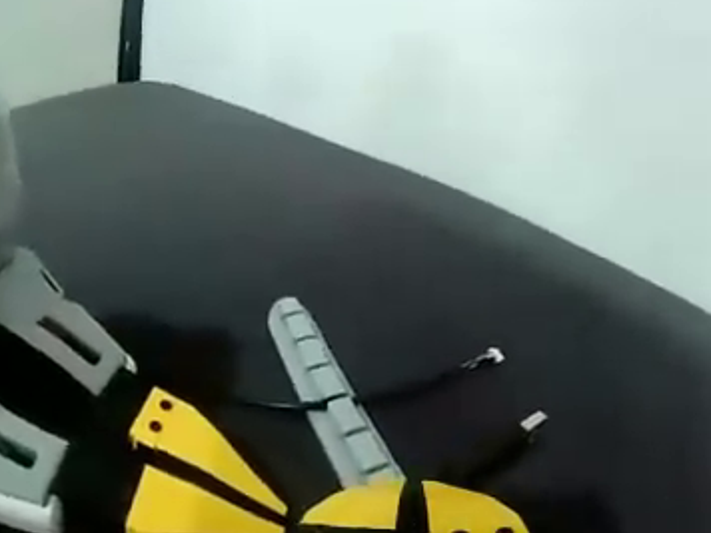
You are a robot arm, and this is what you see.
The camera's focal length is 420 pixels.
Prompt: What distance separates the point at <130, 416> from the camera, in inches? Round it. Digits only.
Response: 4

Prompt: The point at <138, 458> is how far from the camera, in inches? Round it. Digits only.
Response: 4

Prompt: Tell me the distance from the viewpoint to the point at <154, 188>. Use inches. Round it. Digits only.
Response: 12

Prompt: Please report the distance between the lens and the point at <586, 344>. Use inches. Round it. Digits only.
Response: 8

Prompt: Tell which is farther away: the point at <152, 36> or the point at <390, 316>.
Response: point at <152, 36>

Prompt: What's the range from the camera to the point at <204, 52>, in inches? Round it. Digits only.
Response: 24

